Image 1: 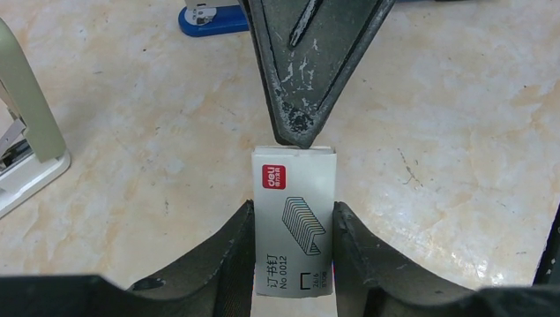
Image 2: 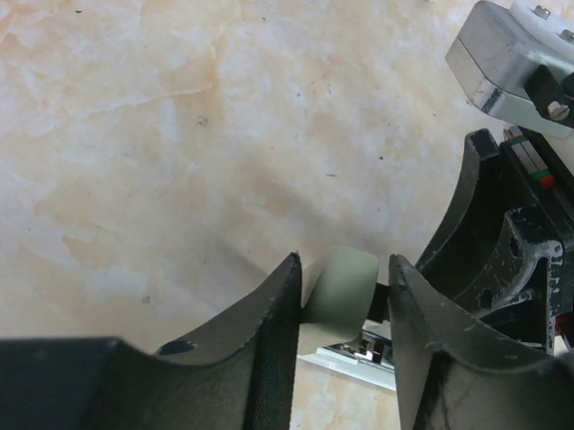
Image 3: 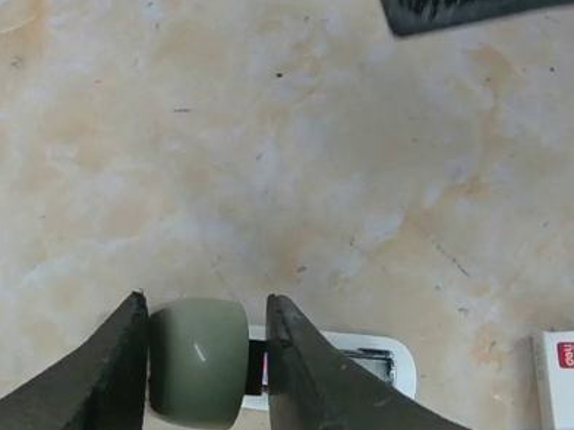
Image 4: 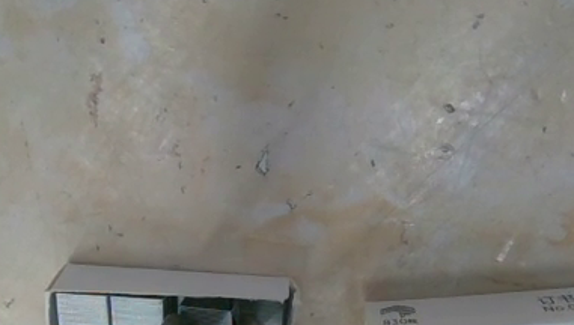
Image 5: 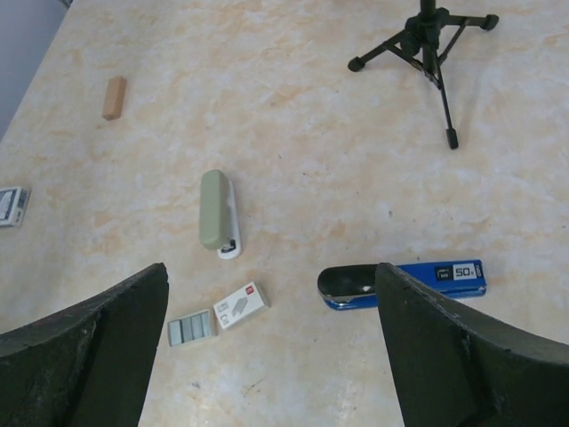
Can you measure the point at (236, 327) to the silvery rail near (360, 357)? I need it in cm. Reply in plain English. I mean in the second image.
The distance from the point at (236, 327) to the silvery rail near (360, 357) is 17.8 centimetres.
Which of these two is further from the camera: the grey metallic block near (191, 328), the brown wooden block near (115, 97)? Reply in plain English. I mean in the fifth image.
Given the grey metallic block near (191, 328) and the brown wooden block near (115, 97), the farther one from the lens is the brown wooden block.
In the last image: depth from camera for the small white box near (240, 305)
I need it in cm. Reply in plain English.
The small white box near (240, 305) is at a depth of 41.5 centimetres.
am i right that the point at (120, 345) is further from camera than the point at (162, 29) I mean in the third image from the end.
Nope.
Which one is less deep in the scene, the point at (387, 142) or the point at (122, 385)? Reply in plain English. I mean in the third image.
Between the point at (387, 142) and the point at (122, 385), the one more in the foreground is the point at (122, 385).
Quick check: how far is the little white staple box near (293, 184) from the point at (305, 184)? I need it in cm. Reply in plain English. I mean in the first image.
Between the little white staple box near (293, 184) and the point at (305, 184), the distance is 0.4 centimetres.
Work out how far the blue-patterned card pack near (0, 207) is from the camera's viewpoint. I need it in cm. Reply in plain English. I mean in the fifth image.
Relative to the camera, the blue-patterned card pack near (0, 207) sits at a depth of 61.4 centimetres.
